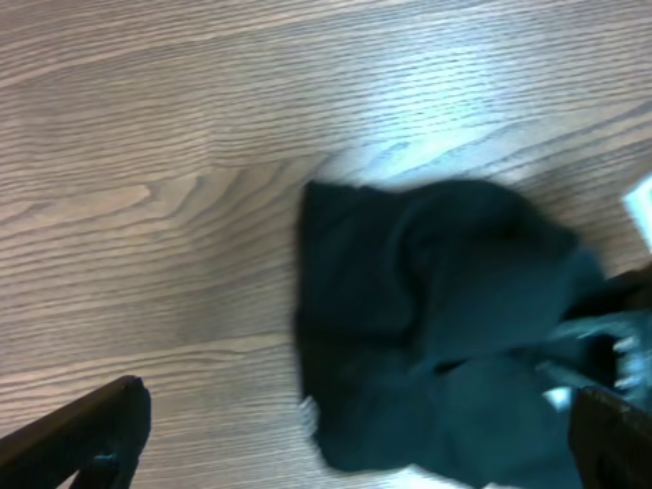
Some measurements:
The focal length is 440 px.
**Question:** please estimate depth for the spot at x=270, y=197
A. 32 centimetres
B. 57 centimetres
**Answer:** A

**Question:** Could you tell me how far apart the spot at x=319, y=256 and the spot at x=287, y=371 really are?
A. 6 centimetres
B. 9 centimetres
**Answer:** B

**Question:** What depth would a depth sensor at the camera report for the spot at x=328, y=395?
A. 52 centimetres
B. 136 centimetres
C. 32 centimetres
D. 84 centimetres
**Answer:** C

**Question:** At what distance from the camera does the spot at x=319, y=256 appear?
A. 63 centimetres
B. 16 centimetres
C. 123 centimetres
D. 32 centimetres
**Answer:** D

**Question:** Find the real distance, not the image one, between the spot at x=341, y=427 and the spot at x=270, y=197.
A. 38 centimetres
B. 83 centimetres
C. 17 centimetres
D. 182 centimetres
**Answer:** C

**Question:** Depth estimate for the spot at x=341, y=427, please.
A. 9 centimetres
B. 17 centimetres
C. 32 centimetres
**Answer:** C

